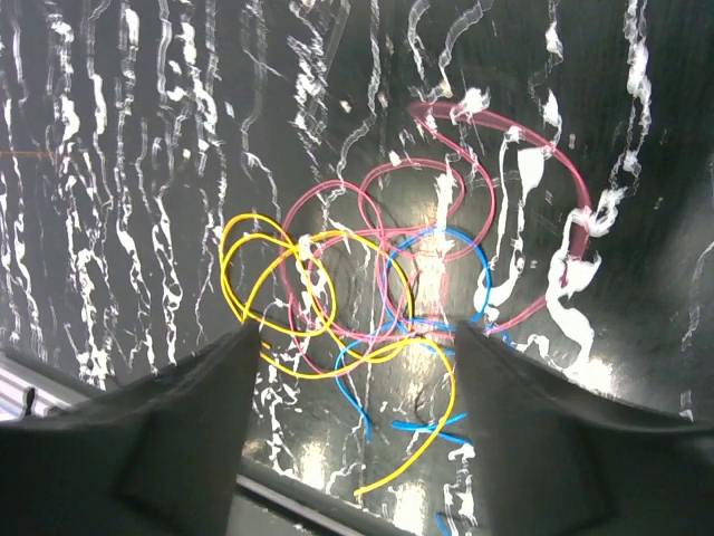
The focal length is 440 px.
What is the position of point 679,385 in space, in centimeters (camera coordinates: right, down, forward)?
(15.7, 5.6, 21.3)

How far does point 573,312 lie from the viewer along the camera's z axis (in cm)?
23.2

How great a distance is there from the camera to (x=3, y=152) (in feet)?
1.669

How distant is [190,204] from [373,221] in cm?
17.4

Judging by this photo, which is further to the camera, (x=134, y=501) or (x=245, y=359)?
(x=245, y=359)

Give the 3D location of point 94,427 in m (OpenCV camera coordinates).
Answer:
(-0.037, 0.021, 0.059)

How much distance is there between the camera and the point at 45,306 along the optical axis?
0.521 metres

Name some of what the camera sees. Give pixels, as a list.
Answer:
- blue cable [481,252]
- yellow cable [240,229]
- pink cable [582,218]

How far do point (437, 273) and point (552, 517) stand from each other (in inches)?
7.84

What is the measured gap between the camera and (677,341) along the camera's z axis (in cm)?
21.1

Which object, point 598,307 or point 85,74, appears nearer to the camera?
point 598,307

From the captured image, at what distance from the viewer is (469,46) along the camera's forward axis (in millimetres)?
236

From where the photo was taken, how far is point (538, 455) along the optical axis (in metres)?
0.076

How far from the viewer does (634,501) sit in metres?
0.055

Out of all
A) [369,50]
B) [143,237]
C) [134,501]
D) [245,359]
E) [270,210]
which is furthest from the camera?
[143,237]

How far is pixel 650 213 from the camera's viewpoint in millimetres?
208

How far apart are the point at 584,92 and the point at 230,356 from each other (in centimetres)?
20.8

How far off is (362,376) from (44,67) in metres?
0.449
